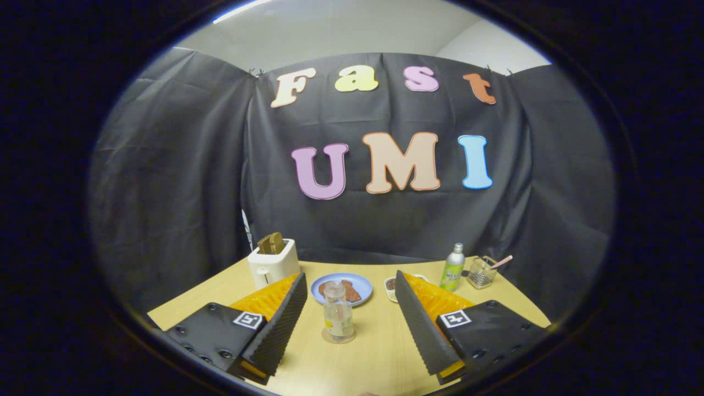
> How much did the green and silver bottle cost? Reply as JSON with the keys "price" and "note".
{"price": null, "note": "The photo doesn't show what the bottle cost."}
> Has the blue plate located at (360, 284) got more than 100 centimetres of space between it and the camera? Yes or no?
no
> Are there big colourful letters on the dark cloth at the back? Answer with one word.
Yes
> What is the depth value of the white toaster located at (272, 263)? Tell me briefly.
Around 46 centimetres.
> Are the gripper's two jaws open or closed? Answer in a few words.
They are open.
